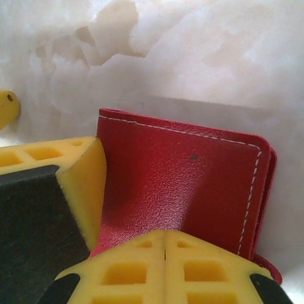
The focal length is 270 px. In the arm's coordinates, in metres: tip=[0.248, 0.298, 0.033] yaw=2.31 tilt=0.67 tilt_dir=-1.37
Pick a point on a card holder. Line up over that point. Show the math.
Card holder: pixel (178, 173)
Spot straight below the gripper: (179, 234)
Gap right in the picture ≈ -0.001 m
Gap up in the picture ≈ 0.023 m
Picture right, in the arm's axes = (cos(yaw), sin(yaw)) = (cos(2.31), sin(2.31)) = (-0.674, 0.739)
Picture up, in the arm's axes = (-sin(yaw), cos(yaw)) = (-0.739, -0.674)
Move = gap right × picture right + gap up × picture up = -0.001 × (-0.674, 0.739) + 0.023 × (-0.739, -0.674) = (-0.016, -0.016) m
Goal = tip + move = (0.248, 0.298) + (-0.016, -0.016) = (0.232, 0.282) m
Distance to move = √((-0.016)² + (-0.016)²) = 0.023 m
Already lined up (within 0.02 m)? 0.023 ≥ 0.02, so no
